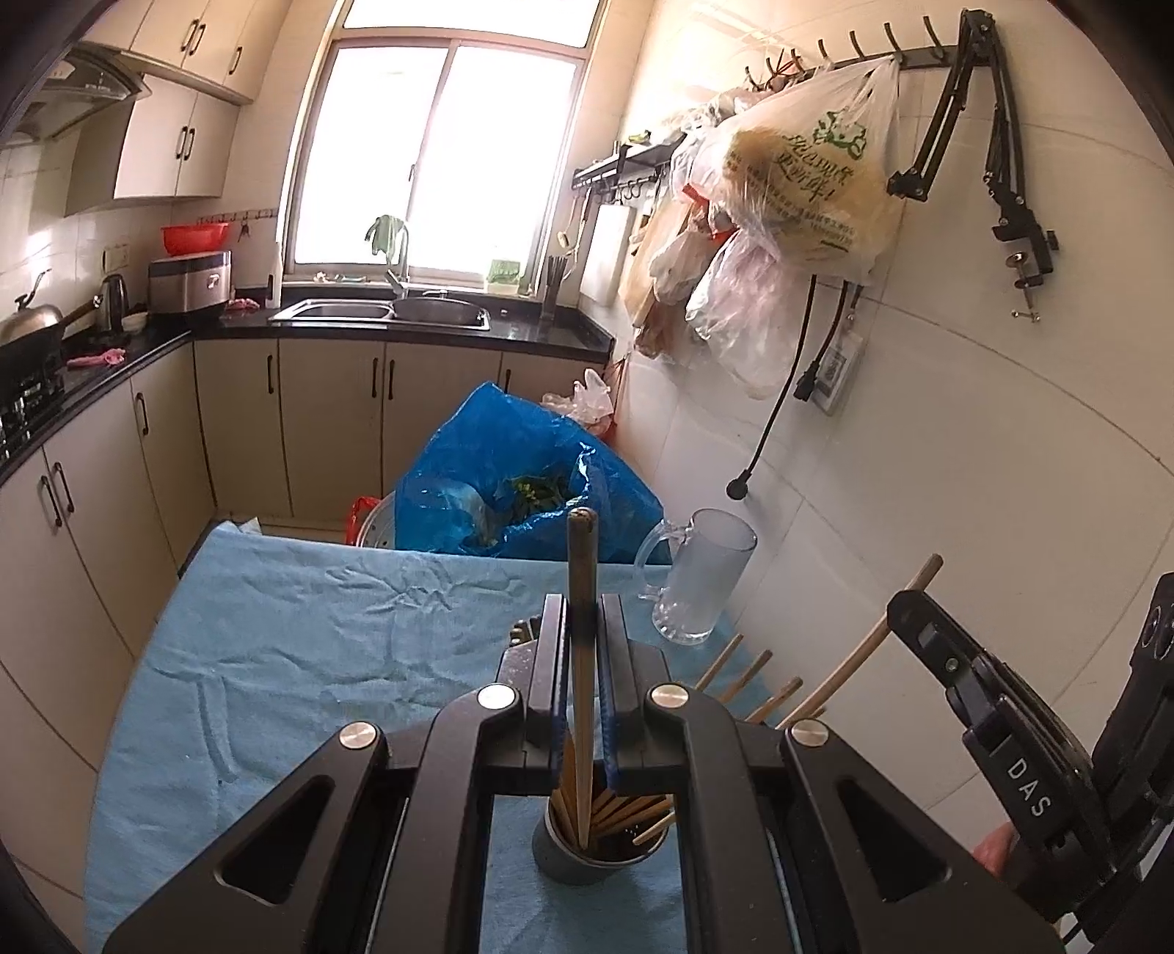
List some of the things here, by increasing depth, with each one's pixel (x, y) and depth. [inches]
1. white plastic bag: [806, 171]; 13.8 in
2. clear glass mug: [715, 547]; 17.8 in
3. white power strip: [836, 368]; 20.6 in
4. white plastic bag: [748, 307]; 23.9 in
5. blue plastic bag: [458, 497]; 29.8 in
6. white plastic bag: [591, 405]; 48.0 in
7. stainless steel sink: [423, 312]; 51.6 in

